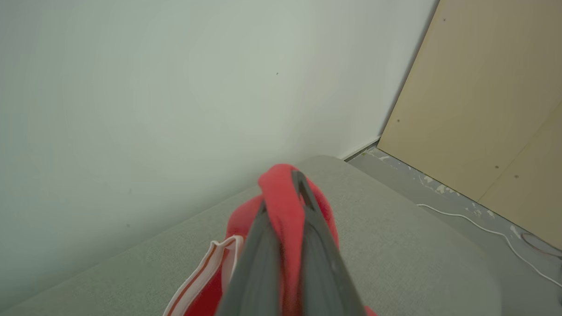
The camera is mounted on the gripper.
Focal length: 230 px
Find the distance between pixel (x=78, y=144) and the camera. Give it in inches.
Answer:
~14.8 inches
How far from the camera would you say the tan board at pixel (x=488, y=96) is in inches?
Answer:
~37.9 inches
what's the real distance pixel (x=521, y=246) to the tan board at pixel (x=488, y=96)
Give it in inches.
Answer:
~26.4 inches
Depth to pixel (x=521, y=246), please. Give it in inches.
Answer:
~34.9 inches
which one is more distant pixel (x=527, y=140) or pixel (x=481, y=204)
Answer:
Pixel (x=481, y=204)
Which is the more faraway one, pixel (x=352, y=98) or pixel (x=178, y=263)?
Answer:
Pixel (x=352, y=98)
